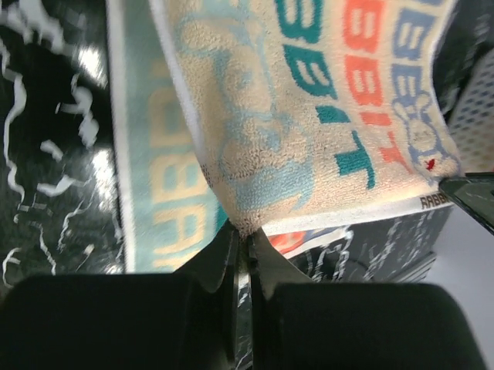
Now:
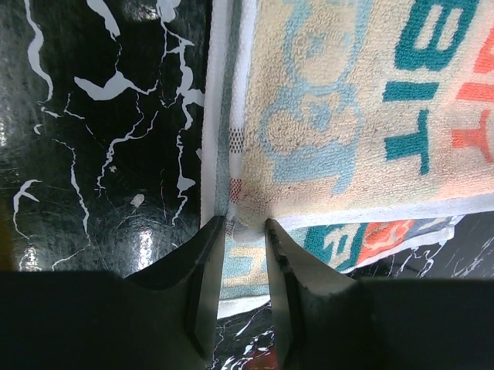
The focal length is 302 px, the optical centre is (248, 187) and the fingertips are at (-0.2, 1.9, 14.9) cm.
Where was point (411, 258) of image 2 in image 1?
[326, 253]
